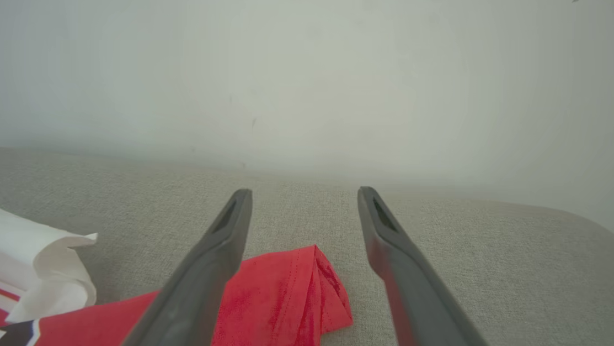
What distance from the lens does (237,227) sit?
90 mm

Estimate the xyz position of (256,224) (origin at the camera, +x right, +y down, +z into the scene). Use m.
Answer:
(-0.049, 0.051, 0.268)

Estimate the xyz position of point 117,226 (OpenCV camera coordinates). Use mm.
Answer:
(-186, 52, 266)

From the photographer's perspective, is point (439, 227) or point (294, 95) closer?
point (439, 227)

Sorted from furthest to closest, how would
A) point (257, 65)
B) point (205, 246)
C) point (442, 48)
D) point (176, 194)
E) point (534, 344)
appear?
point (257, 65) > point (442, 48) > point (176, 194) > point (534, 344) > point (205, 246)

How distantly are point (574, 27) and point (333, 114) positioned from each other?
312 mm

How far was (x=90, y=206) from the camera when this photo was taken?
29.0 centimetres

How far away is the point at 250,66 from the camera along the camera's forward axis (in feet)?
1.305

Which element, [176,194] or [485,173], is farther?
[485,173]

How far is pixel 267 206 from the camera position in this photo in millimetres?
290

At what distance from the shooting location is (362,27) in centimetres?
34.9

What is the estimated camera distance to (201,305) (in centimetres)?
6.5

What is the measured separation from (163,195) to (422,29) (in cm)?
36.9

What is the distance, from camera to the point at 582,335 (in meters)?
0.170

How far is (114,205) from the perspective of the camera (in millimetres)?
294

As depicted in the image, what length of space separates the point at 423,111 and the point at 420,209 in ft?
0.578

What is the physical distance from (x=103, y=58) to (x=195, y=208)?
317mm

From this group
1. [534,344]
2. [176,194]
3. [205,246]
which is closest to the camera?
[205,246]

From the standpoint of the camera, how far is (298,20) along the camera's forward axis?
1.167 feet

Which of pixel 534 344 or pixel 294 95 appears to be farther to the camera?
pixel 294 95

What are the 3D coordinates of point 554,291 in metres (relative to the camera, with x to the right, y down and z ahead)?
(0.201, 0.095, 0.199)

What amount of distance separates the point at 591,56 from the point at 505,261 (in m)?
0.306

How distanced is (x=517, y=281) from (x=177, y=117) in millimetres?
501
